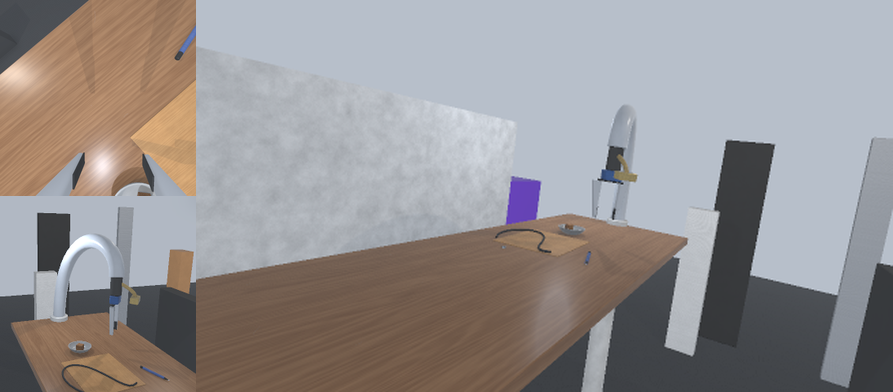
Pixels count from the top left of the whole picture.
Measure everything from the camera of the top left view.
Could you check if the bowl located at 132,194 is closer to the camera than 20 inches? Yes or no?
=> Yes
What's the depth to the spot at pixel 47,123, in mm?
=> 223 millimeters
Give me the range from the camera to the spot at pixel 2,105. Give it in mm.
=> 229 millimeters
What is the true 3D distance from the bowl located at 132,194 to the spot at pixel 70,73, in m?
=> 0.245 meters
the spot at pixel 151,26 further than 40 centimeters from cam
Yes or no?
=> No
